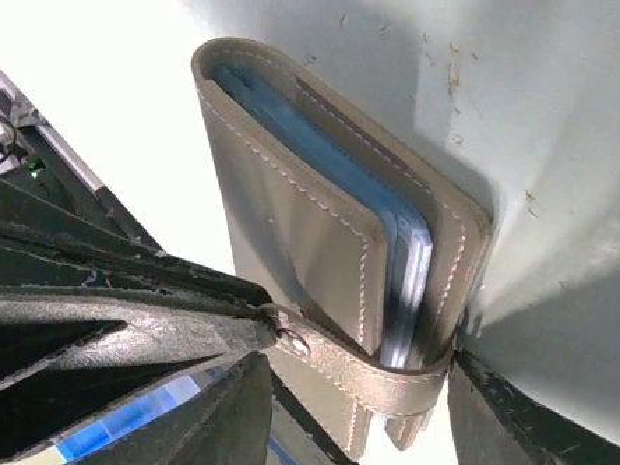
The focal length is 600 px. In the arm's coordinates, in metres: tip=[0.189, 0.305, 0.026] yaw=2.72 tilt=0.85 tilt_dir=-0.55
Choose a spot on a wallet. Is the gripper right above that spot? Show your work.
Wallet: at (312, 240)
Going straight down, the gripper lands at: (361, 362)
Offset right in the image ≈ -0.009 m
Offset up in the image ≈ 0.038 m
Image right, in the arm's axes = (cos(yaw), sin(yaw)) = (cos(2.72), sin(2.72)) = (-0.912, 0.409)
Image up, in the arm's axes = (-sin(yaw), cos(yaw)) = (-0.409, -0.912)
Move = offset right * image right + offset up * image up = -0.009 * (-0.912, 0.409) + 0.038 * (-0.409, -0.912) = (-0.007, -0.038) m
Goal = tip + move = (0.189, 0.305) + (-0.007, -0.038) = (0.182, 0.267) m
Distance to move = sqrt((-0.007)^2 + (-0.038)^2) = 0.039 m
Lined up (within 0.02 m)? 0.039 >= 0.02, so no
